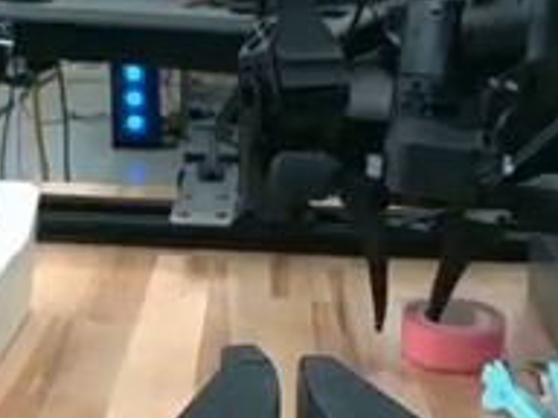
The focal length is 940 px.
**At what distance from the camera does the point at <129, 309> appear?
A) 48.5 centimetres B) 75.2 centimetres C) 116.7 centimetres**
A

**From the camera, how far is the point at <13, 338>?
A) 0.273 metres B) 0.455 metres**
B

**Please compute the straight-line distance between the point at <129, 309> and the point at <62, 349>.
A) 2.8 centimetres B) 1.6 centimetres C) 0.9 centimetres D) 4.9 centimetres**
D

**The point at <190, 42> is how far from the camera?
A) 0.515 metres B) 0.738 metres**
B

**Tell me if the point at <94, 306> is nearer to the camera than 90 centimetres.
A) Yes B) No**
A

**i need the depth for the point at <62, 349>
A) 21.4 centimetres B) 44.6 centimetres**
B

